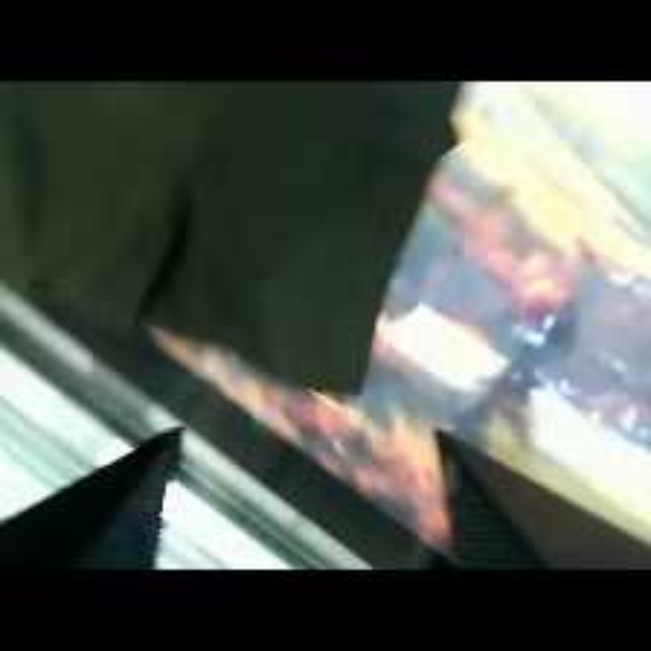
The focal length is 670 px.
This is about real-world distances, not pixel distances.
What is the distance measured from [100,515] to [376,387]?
19.4 centimetres

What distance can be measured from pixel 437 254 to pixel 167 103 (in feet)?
0.42

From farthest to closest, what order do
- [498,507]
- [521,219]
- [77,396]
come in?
1. [77,396]
2. [521,219]
3. [498,507]

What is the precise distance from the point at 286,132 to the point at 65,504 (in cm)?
19.1

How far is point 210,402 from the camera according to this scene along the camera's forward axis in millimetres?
336

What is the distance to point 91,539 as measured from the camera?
0.370ft

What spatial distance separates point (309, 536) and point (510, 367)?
141mm

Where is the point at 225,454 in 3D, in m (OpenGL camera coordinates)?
(-0.030, -0.049, -0.346)

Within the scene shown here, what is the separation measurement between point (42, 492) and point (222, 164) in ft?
0.84

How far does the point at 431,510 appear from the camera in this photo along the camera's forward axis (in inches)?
12.25

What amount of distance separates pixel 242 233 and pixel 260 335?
0.05 meters

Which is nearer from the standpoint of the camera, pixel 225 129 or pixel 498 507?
pixel 498 507

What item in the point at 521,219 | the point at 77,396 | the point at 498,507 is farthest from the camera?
the point at 77,396

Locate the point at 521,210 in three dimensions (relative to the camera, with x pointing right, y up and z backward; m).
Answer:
(0.090, 0.057, -0.252)

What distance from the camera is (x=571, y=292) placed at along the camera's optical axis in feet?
0.84

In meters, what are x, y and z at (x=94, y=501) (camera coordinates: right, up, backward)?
(-0.035, -0.026, -0.122)

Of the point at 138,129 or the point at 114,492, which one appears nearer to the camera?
the point at 114,492

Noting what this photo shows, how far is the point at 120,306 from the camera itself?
12.98 inches

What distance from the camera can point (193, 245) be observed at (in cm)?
30.3

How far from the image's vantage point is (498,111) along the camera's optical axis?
0.803 feet

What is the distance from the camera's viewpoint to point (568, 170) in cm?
24.6

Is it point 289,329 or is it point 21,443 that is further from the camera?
point 21,443

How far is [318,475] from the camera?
0.33m
